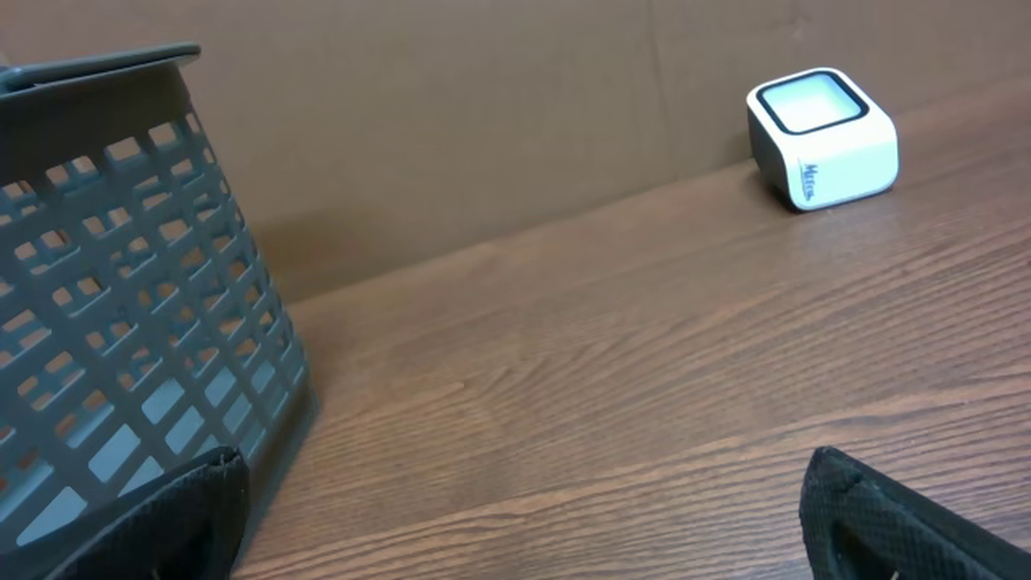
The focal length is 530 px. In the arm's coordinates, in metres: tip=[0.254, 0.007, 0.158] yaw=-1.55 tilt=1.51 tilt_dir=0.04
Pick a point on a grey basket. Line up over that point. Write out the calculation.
Grey basket: pixel (155, 364)
Spot straight below the gripper: below the image
Error right in the image ≈ -0.210 m
Error up in the image ≈ 0.151 m
Image right, in the arm's axes = (cos(yaw), sin(yaw)) = (cos(-1.55), sin(-1.55)) = (0.021, -1.000)
Image up, in the arm's axes = (-sin(yaw), cos(yaw)) = (1.000, 0.021)
Move = error right × image right + error up × image up = -0.210 × (0.021, -1.000) + 0.151 × (1.000, 0.021) = (0.147, 0.213) m
New position = tip + move = (0.254, 0.007) + (0.147, 0.213) = (0.401, 0.220) m
Length of the move = √(0.147² + 0.213²) = 0.259 m
Lined up before moving (within 0.02 m)? 0.259 ≥ 0.02, so no
